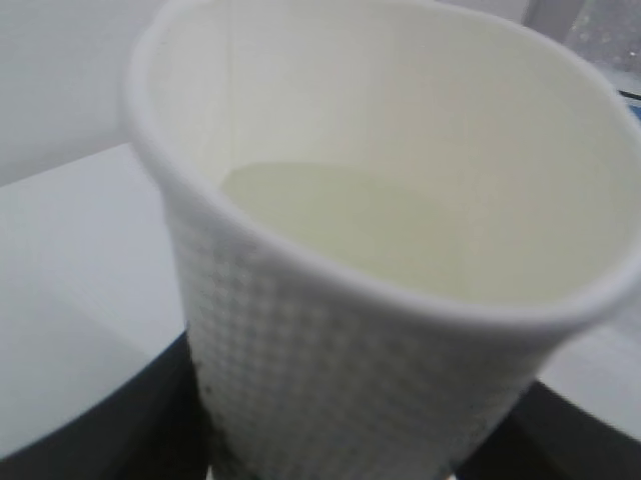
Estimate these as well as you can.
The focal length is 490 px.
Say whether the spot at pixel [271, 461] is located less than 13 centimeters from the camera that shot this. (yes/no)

Yes

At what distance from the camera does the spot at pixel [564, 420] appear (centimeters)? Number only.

7

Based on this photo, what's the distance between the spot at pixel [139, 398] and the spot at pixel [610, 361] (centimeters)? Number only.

29

